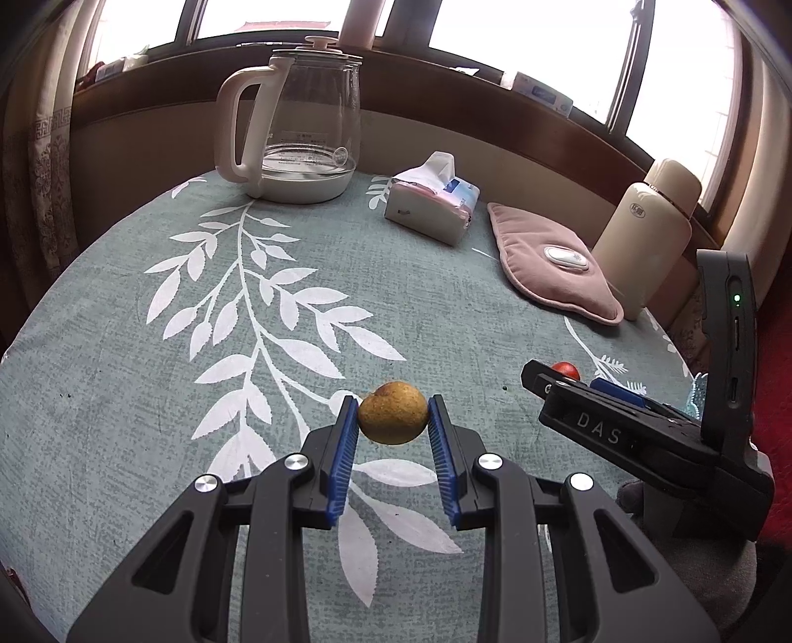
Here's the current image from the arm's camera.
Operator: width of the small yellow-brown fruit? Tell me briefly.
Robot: Probably around 2.7 cm.
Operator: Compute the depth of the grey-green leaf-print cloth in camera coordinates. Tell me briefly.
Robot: Somewhere near 17.1 cm.
